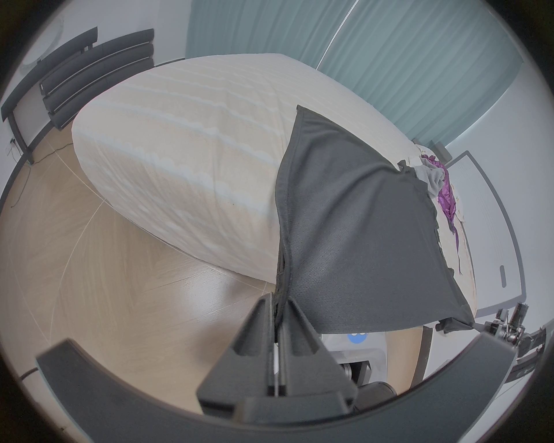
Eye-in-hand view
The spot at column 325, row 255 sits 16.0 cm from the camera.
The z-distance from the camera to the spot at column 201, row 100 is 21.3 cm.
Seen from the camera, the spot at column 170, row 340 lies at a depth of 34.4 cm.
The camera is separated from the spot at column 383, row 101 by 106.1 cm.
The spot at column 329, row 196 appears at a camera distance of 19.4 cm.
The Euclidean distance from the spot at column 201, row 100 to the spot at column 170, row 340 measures 66.6 cm.
